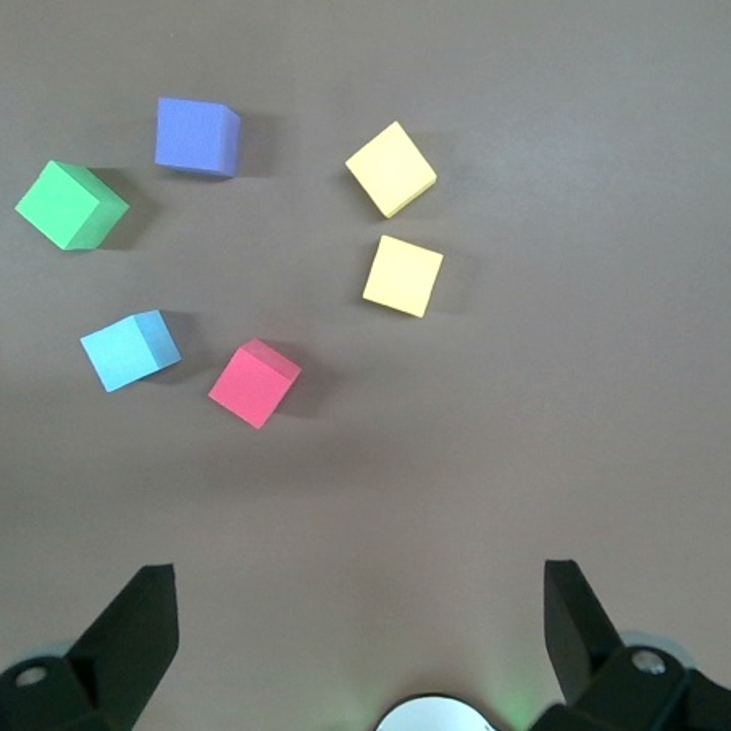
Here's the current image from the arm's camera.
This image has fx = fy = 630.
### With pixel columns counted from the left edge, is the centre column minus the blue block at pixel (x=199, y=133)'s column positive or negative?
positive

### If fog creeps into the image from the top edge, which of the blue block at pixel (x=199, y=133) or the blue cube at pixel (x=134, y=347) is swallowed first?
the blue block

